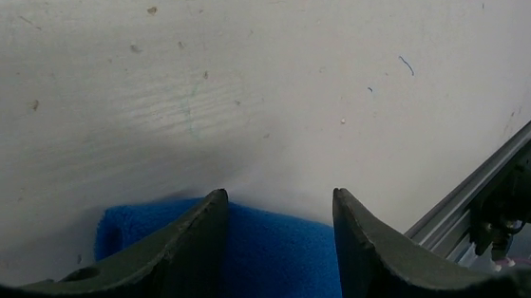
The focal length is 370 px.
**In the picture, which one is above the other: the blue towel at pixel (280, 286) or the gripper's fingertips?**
the gripper's fingertips

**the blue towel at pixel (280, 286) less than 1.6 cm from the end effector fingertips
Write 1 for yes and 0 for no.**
0

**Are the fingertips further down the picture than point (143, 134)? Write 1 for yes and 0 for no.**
1

